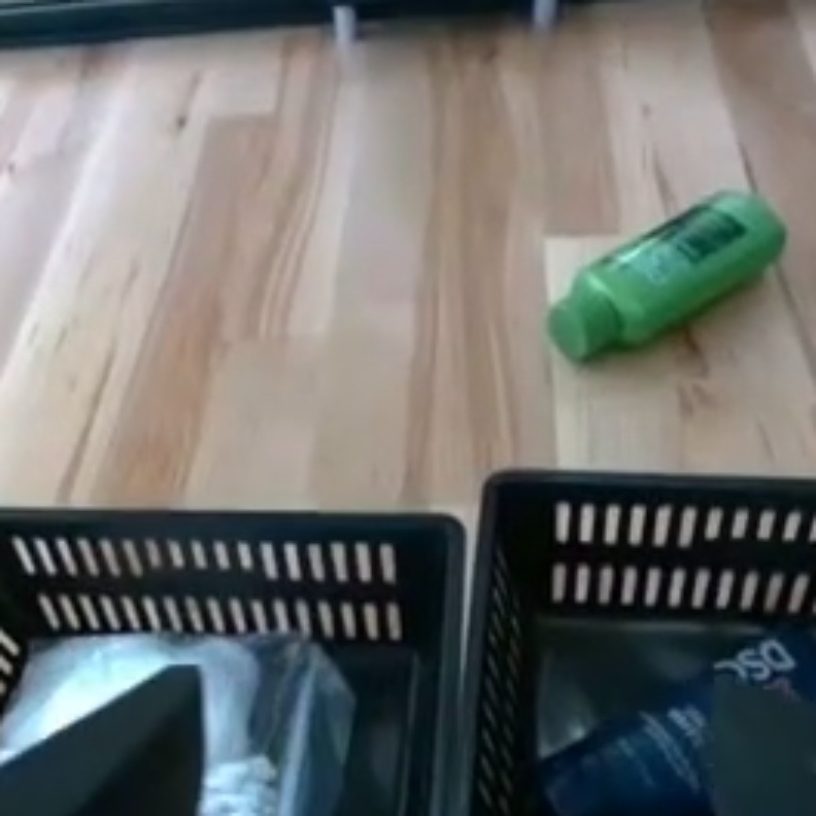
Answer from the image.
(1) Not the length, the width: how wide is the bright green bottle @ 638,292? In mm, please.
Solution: Just about 37 millimeters.
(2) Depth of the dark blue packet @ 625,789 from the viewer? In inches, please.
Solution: Roughly 9.9 inches from the viewpoint.
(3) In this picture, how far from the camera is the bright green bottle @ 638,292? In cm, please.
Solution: Approximately 36.6 centimeters.
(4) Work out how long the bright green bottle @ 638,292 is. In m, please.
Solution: Roughly 0.098 meters.
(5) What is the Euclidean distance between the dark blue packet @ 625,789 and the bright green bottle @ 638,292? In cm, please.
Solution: About 19.6 centimeters apart.
